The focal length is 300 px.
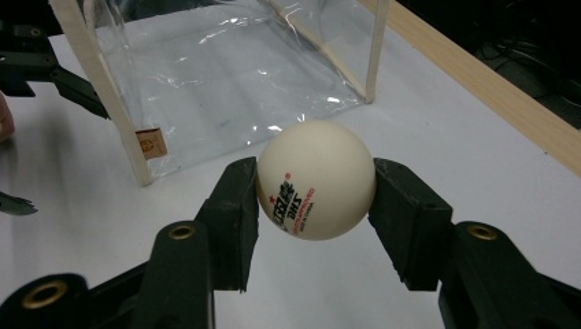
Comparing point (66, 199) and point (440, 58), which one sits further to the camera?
point (440, 58)

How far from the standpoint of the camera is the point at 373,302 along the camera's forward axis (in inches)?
8.34

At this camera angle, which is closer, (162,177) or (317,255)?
(317,255)

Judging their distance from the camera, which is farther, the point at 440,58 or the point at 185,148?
the point at 440,58

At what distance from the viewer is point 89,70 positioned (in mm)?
167

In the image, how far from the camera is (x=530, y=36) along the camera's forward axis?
5.225 ft

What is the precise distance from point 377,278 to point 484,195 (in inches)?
5.30

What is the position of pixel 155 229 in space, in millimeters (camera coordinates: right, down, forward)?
(-106, 52, 233)

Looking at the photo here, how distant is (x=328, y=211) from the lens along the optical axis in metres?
0.072

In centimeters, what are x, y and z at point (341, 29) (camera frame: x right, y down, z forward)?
(6.2, -16.0, 35.3)

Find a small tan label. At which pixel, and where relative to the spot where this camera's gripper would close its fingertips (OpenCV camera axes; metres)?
[148,143], offset (-0.117, -0.022, 0.114)

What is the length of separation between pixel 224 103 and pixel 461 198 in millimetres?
250

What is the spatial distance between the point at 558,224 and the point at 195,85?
0.375m

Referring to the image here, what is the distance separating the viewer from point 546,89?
136.7 centimetres

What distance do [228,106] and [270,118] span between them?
0.048 meters

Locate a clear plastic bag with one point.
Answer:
(226, 76)

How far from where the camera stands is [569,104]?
1316 mm

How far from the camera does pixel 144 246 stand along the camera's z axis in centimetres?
22.5

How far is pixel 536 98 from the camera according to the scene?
133.0 cm

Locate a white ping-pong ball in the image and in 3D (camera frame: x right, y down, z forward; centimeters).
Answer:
(315,180), at (0.6, 0.4, 7.1)
